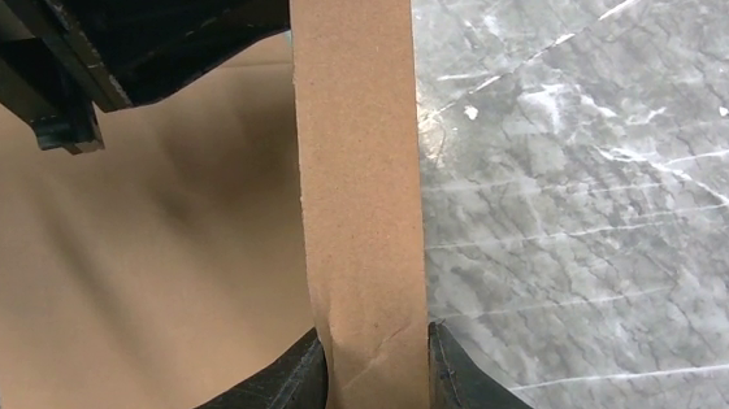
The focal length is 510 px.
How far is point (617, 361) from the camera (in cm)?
25.5
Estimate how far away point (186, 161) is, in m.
0.257
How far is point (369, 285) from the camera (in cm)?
12.5
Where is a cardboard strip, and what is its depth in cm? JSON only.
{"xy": [350, 9], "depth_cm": 12.0}
